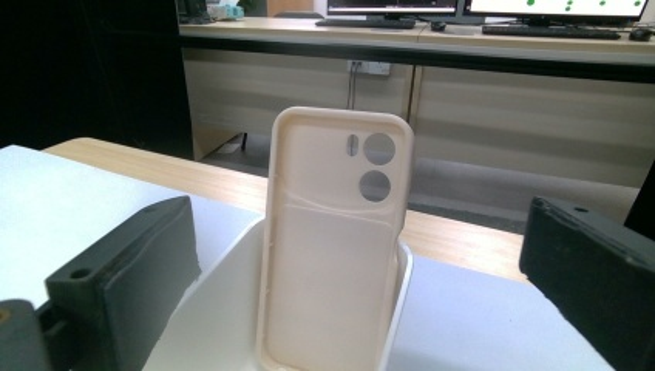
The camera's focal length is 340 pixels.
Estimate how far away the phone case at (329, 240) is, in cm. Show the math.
Real size: about 8.0 cm
Opposite edges: (264, 236), (398, 246)
Size in pixels = sqrt((398 - 264)^2 + (246 - 236)^2) = 134 px
Depth = focal length * real size / size in pixels = 340 * 8.0 / 134 = 20.3 cm
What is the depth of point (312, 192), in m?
0.20
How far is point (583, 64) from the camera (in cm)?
78.3
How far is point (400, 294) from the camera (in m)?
0.16
